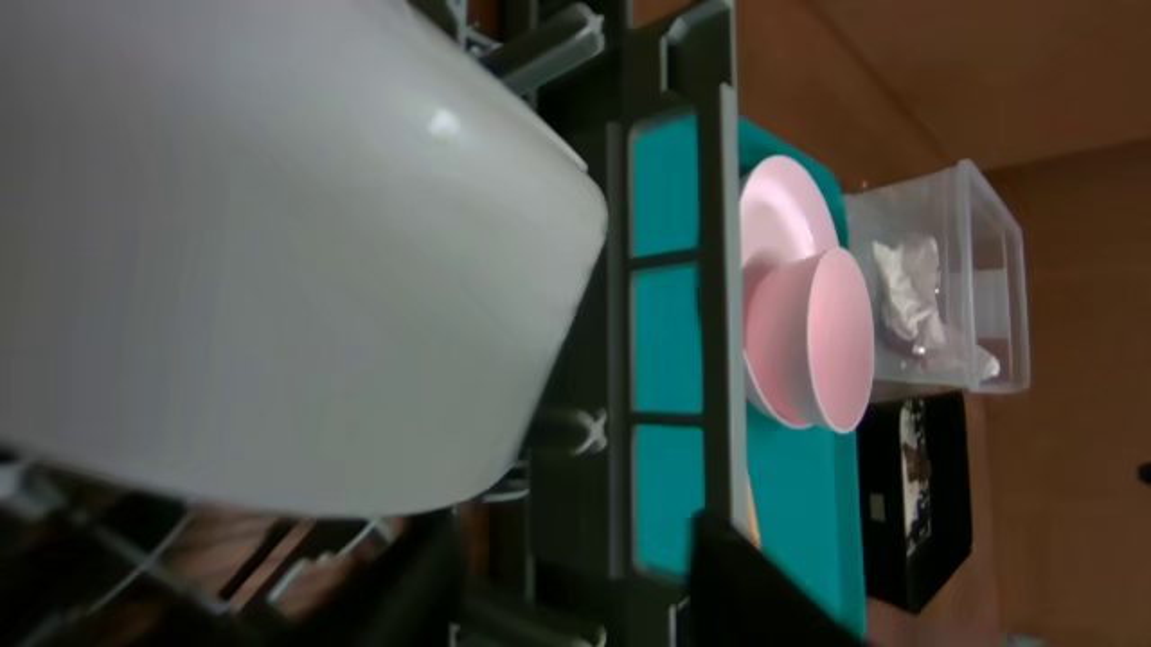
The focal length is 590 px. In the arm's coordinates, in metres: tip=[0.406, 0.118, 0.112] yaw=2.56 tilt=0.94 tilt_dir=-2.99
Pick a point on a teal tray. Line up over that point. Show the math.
Teal tray: at (801, 460)
Spot straight below the gripper: (294, 462)
Offset right in the picture ≈ 0.373 m
Offset up in the picture ≈ -0.029 m
Picture right, in the arm's axes = (cos(yaw), sin(yaw)) = (cos(2.56), sin(2.56)) = (-0.836, 0.549)
Picture up, in the arm's axes = (-sin(yaw), cos(yaw)) = (-0.549, -0.836)
Move = offset right · picture right + offset up · picture up = 0.373 · (-0.836, 0.549) + (-0.029) · (-0.549, -0.836) = (-0.296, 0.229) m
New position = tip + move = (0.406, 0.118) + (-0.296, 0.229) = (0.110, 0.347) m
Length of the move = √((-0.296)² + 0.229²) = 0.374 m
Already lined up (within 0.02 m)? 0.374 ≥ 0.02, so no
